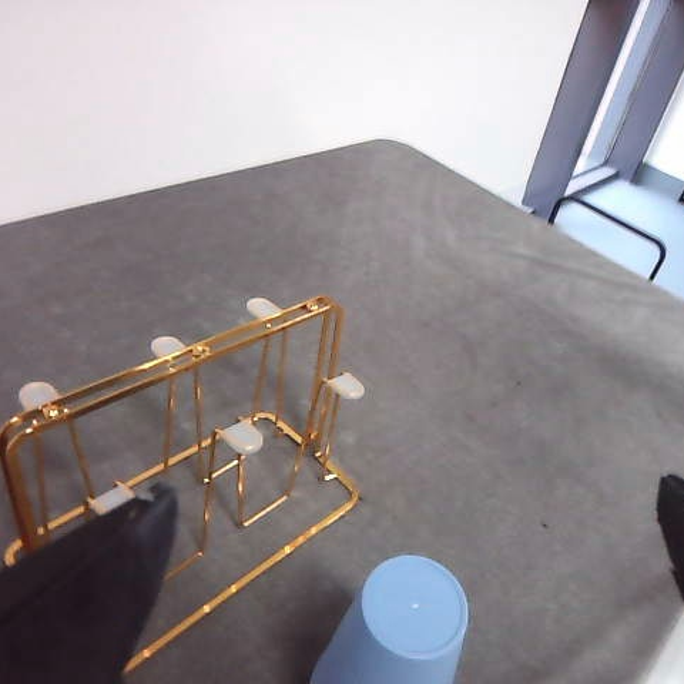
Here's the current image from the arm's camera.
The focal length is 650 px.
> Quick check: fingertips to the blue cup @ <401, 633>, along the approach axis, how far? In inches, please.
6.3 inches.
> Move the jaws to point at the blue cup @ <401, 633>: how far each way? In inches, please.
Left: 0.4 inches, then down: 7.6 inches.
